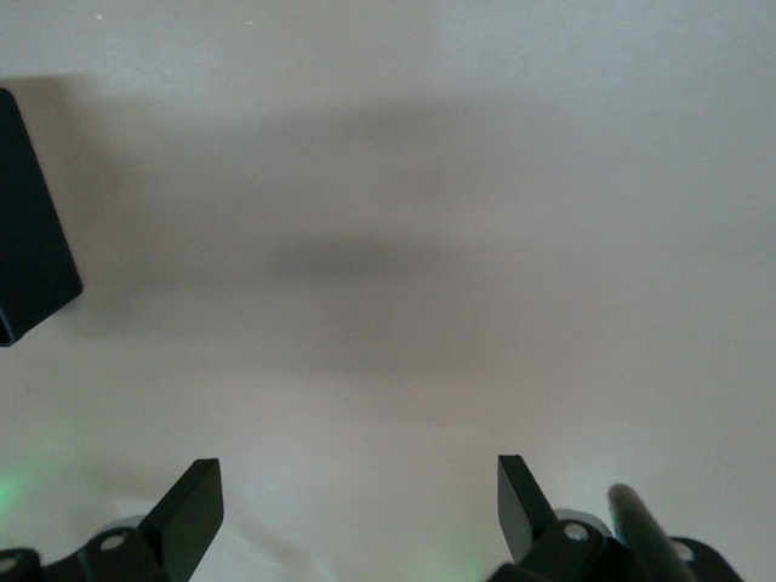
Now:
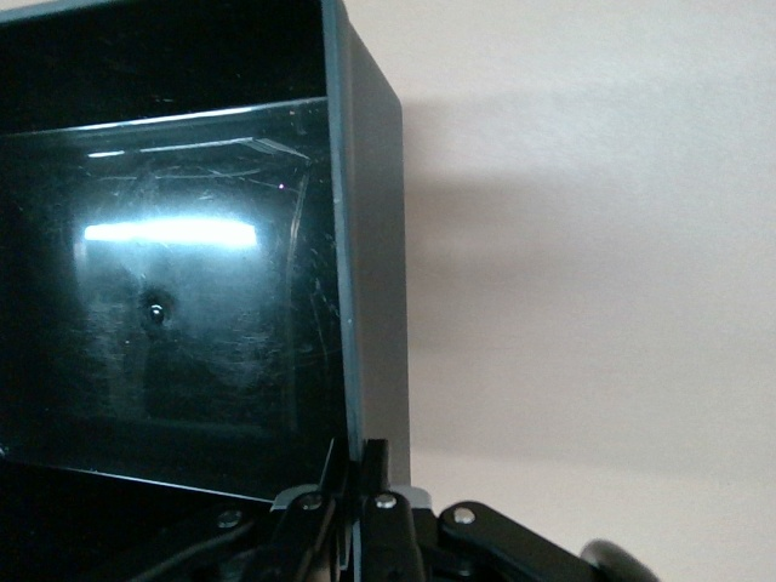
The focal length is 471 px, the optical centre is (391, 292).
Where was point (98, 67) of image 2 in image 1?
out of view
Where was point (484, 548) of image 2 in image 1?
on the gripper
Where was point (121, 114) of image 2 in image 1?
out of view
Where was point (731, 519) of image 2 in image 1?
out of view
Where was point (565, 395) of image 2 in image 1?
out of view
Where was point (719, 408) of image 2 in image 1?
out of view
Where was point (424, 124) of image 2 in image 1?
out of view
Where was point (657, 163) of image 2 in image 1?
out of view
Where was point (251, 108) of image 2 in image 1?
out of view
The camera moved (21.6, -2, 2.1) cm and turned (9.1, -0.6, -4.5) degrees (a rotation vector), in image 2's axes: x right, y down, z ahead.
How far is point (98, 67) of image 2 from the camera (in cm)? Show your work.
Match in image 1: out of view, so can't triangulate
Depth ≈ 18.6 cm
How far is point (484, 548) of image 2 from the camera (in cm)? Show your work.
Match in image 1: it moves with the camera, so can't triangulate
Depth ≈ 9.8 cm
